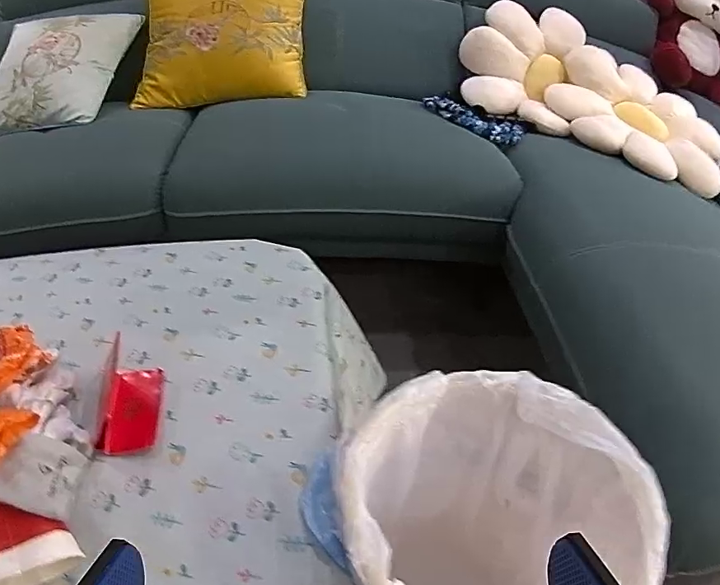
> Find the distance between the bin @ (502, 510) and the camera. (in cm)
46.8
> Find the distance between the spot at pixel (607, 14) and the camera. (in cm)
136.4
> Find the distance between the spot at pixel (268, 289) and the camera. (in cm)
53.2
> Find the distance between the spot at pixel (247, 384) and the camera. (in cm)
42.5
> Find the distance between the spot at pixel (212, 177) and the camera. (in cm)
91.3
